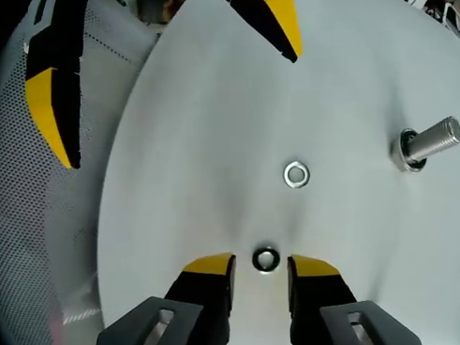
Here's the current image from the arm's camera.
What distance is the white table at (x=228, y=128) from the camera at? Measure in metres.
~0.146 m

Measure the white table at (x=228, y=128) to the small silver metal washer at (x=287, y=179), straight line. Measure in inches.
~2.2 in

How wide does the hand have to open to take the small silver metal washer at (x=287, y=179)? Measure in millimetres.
~18 mm

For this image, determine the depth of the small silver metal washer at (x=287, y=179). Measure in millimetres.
~135 mm

